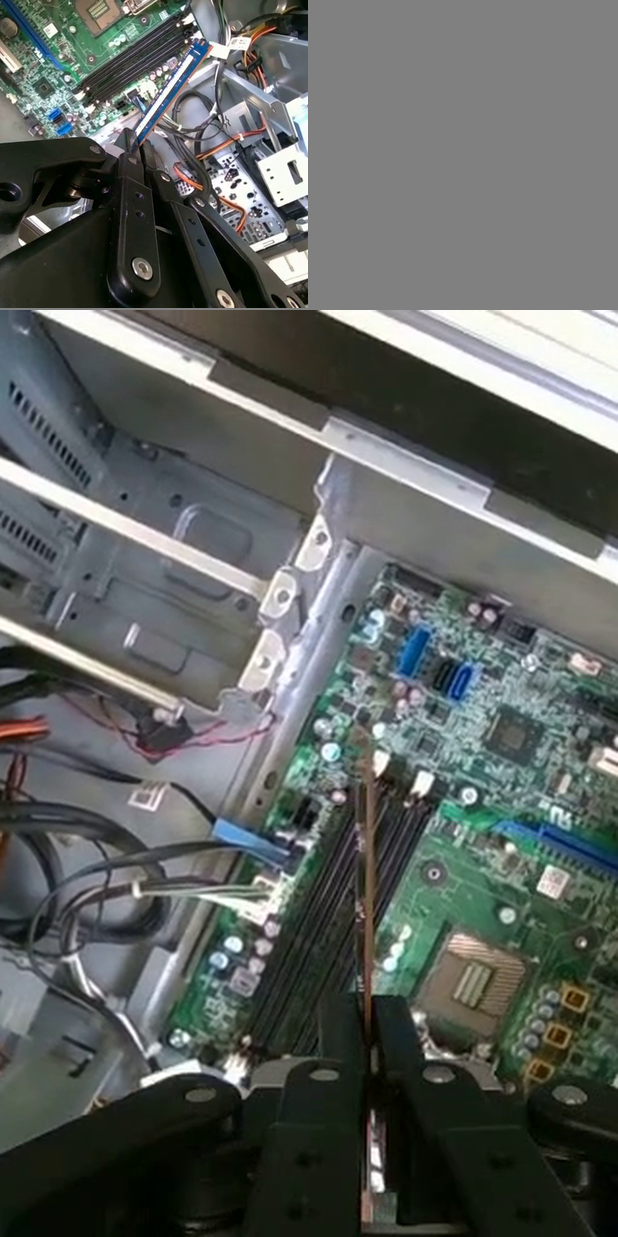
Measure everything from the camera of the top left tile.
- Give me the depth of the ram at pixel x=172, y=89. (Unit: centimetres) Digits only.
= 15.2
